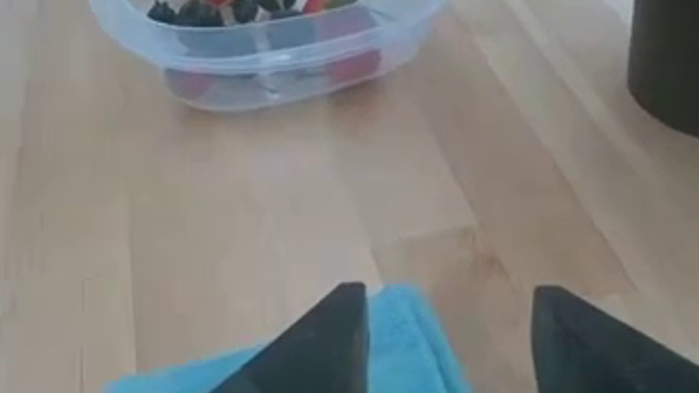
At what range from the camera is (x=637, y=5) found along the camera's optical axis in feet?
1.03

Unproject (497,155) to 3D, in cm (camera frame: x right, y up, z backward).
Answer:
(6.8, 1.8, -30.6)

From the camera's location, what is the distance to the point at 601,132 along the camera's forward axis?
0.32 meters

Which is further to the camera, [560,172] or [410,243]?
[560,172]

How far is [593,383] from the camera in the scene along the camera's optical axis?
0.266 ft

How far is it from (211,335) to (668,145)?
222 mm

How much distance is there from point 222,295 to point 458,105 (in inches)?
5.98

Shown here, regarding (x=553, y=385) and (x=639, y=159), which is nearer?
(x=553, y=385)

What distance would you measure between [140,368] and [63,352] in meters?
0.03

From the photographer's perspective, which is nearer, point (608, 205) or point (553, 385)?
point (553, 385)

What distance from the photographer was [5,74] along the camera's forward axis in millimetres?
359

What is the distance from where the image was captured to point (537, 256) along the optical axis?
263mm

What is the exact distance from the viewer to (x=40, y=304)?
0.25 metres

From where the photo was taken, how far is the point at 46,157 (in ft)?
1.02

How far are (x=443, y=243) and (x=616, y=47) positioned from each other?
0.590ft

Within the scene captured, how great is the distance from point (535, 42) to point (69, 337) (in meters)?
0.27

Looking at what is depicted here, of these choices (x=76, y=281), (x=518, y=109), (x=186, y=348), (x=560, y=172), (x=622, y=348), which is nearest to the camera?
(x=622, y=348)

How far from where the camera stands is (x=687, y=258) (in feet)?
0.85

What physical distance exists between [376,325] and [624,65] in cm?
22.5

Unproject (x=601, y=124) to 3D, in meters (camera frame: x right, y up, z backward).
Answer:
(0.122, 0.034, -0.321)

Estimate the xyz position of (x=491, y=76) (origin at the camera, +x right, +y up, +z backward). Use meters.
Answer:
(0.074, 0.062, -0.350)

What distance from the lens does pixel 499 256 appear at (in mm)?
263

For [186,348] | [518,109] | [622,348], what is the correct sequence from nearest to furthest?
[622,348]
[186,348]
[518,109]
